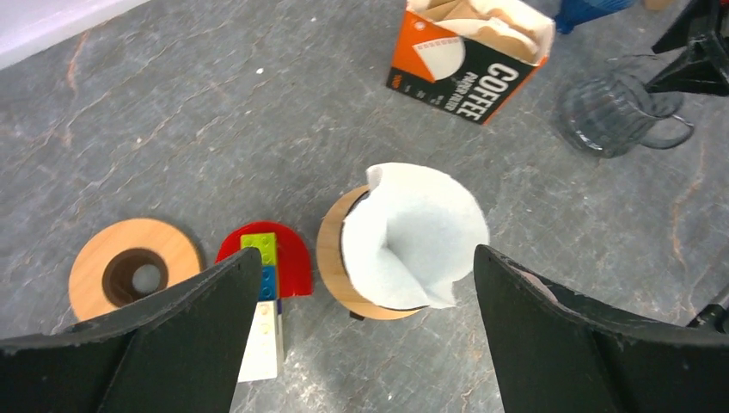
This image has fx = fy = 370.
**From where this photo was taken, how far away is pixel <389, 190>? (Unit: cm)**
That's 25.1 cm.

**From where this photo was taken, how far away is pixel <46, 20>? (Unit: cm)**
That's 41.9 cm.

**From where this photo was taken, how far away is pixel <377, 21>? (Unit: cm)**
That's 47.8 cm.

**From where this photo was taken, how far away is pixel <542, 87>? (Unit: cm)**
That's 48.9 cm.

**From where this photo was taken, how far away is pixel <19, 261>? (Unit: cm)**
That's 37.4 cm.

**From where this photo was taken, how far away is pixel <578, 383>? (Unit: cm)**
That's 7.3 cm.

